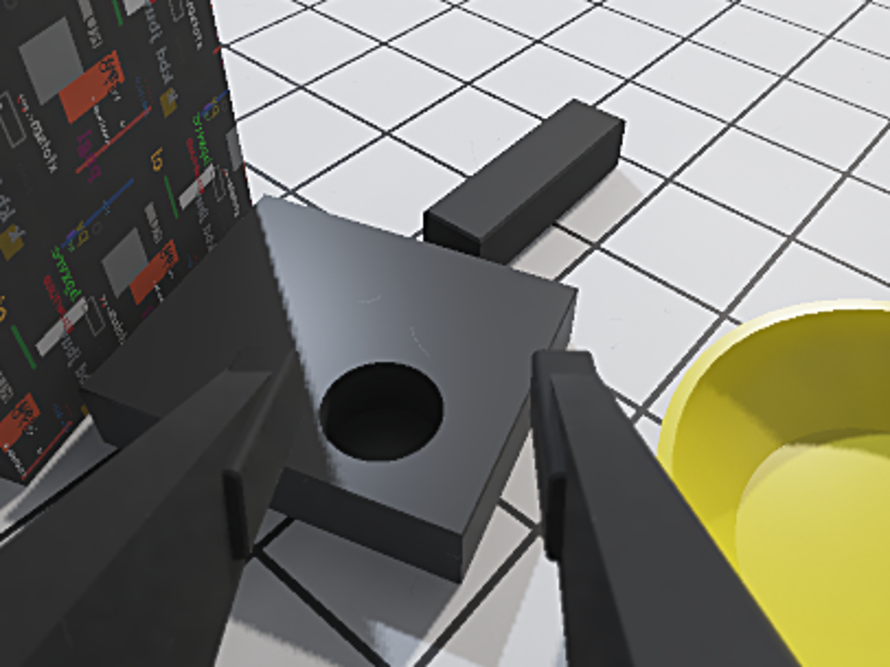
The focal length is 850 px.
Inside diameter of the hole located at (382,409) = 2.6cm
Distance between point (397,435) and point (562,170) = 9.0cm
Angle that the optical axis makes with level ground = 48°
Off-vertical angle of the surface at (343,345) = 90°
